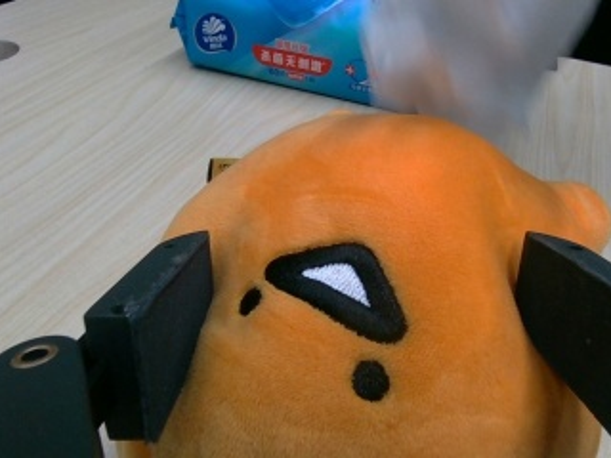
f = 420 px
[request] Depth-wise, pixel 430,157 or pixel 506,397: which comes first?
[reply] pixel 506,397
[request] How far into the scene is pixel 130,401, counting from the camera? I need it in m.
[reply] around 0.066 metres
[request] Does pixel 52,220 appear deeper in the image than pixel 201,346?
[reply] yes
[request] Tell me the distance from the viewpoint to pixel 226,403. I need it in m.
[reply] around 0.080 metres
[request] Pixel 201,346 and pixel 226,403: distance? I need it in m.
[reply] around 0.013 metres
